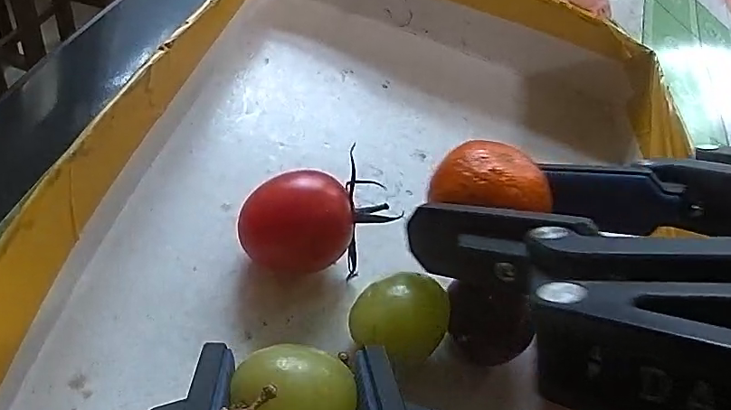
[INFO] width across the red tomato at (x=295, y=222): 1.3 in
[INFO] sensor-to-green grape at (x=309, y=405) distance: 4.2 in
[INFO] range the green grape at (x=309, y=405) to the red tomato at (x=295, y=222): 2.3 in
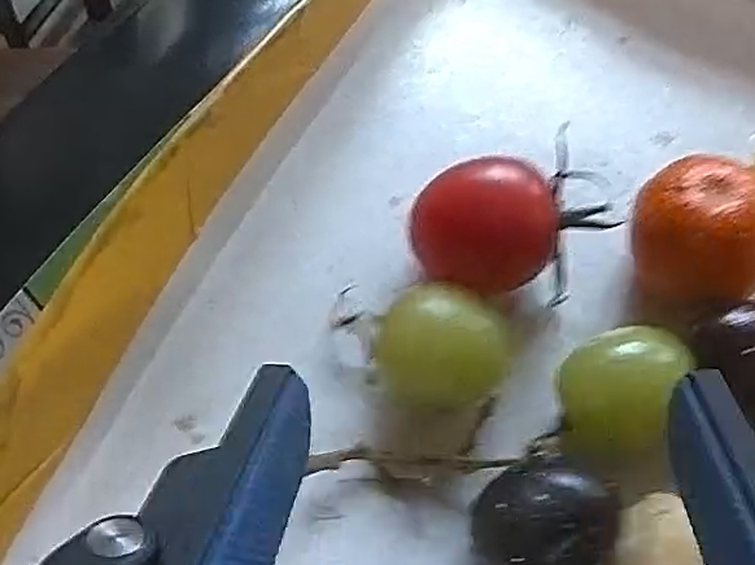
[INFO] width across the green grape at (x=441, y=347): 1.0 in
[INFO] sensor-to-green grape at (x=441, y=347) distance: 5.9 in
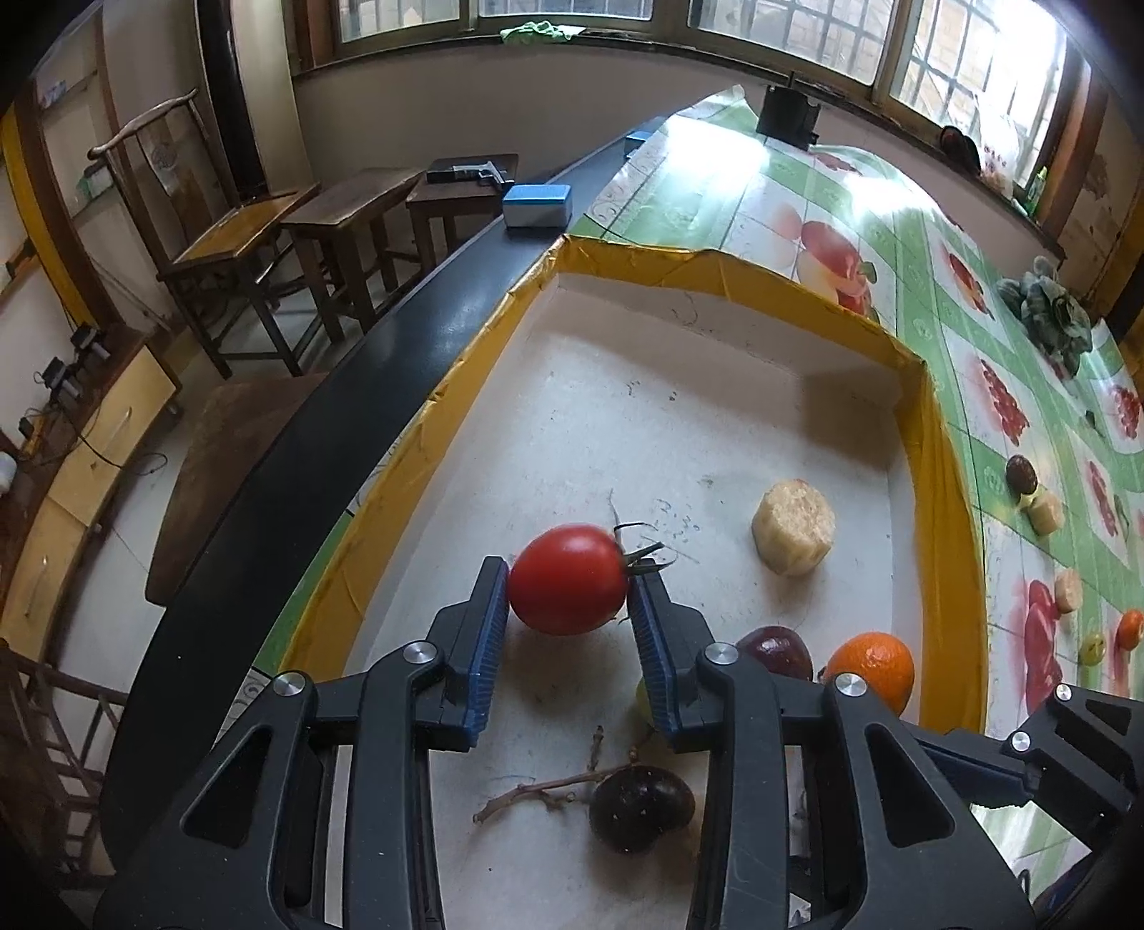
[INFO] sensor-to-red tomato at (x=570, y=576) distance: 4.1 in
